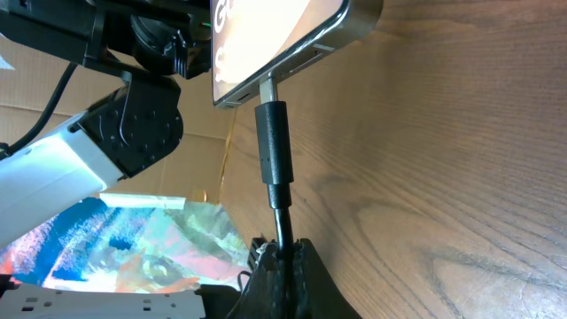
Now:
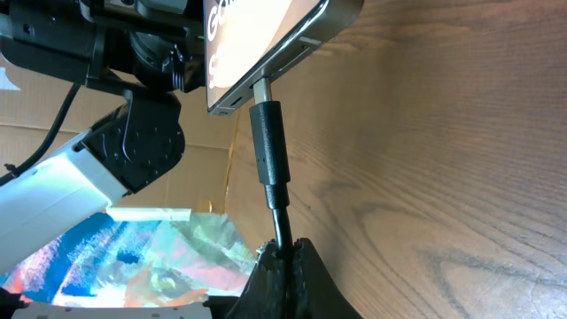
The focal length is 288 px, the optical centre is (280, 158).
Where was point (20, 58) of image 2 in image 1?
[16, 33]
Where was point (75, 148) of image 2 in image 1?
[71, 129]
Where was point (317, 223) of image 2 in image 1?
[312, 216]
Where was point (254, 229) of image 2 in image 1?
[248, 220]
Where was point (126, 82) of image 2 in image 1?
[125, 64]
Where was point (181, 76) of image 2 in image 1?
[183, 62]
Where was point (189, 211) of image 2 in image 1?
[183, 200]
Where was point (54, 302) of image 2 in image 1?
[44, 285]
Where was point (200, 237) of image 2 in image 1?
[194, 226]
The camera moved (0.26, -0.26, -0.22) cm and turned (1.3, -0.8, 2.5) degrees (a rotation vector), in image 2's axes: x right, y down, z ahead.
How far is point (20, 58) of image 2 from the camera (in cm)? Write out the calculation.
Same point in image 1: (16, 33)
Lens distortion: small
Without the rotation = (16, 33) rotated by (-1.3, 0.8, -2.5) degrees = (21, 53)
Disparity in y = 53 - 58 = -5 px, too small to triangulate
Depth ~ 18.9 cm
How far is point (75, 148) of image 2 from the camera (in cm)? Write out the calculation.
Same point in image 1: (71, 129)
Lens distortion: small
Without the rotation = (71, 129) rotated by (-1.3, 0.8, -2.5) degrees = (77, 145)
Disparity in y = 145 - 148 = -3 px, too small to triangulate
Depth ~ 21.2 cm
